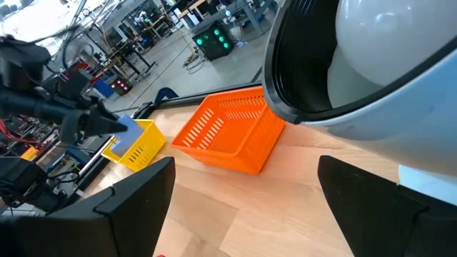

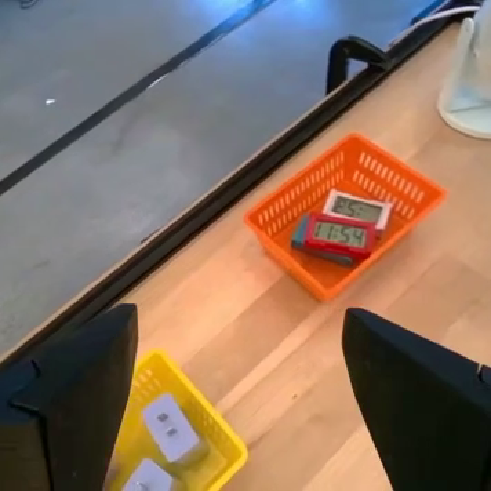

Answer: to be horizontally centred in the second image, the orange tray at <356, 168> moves left.
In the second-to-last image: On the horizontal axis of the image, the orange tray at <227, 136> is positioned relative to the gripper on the left.
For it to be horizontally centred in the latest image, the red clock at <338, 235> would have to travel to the left.
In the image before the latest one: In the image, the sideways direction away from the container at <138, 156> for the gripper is right.
